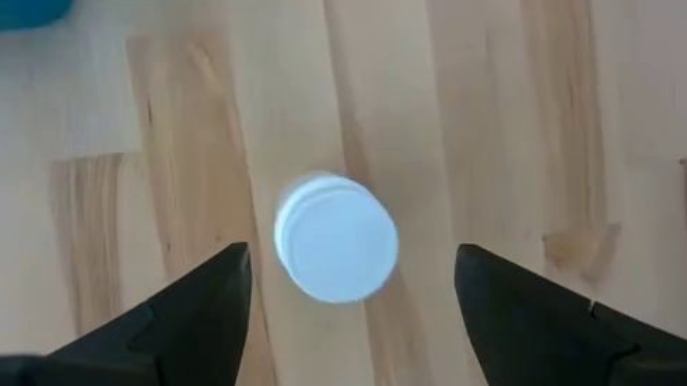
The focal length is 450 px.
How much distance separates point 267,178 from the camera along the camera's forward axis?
22.9 cm

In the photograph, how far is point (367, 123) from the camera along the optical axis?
0.235m

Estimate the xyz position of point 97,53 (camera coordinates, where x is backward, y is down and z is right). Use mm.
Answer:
(-208, -67, -118)

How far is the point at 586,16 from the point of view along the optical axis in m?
0.249

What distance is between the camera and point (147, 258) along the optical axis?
0.222 meters

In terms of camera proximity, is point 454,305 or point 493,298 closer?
point 493,298

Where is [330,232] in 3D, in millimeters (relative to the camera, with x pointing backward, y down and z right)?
(-154, 13, -5)

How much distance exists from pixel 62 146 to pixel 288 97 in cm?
11.3

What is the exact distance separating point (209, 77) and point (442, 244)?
0.490 feet

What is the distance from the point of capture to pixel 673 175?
0.266 meters

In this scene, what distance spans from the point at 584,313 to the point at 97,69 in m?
0.221

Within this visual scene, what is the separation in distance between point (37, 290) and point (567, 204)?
281 mm

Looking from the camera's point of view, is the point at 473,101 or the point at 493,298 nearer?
the point at 493,298

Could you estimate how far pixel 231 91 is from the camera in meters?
0.221

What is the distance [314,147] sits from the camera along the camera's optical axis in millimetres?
231

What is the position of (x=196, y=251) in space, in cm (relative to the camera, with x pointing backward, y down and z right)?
(-22.6, 2.9, -7.5)

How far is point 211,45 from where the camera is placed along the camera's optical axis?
0.217 metres

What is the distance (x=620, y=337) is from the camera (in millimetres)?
65

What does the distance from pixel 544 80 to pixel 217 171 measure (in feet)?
0.590

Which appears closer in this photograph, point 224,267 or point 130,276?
point 224,267

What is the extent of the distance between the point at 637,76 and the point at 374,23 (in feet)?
0.493
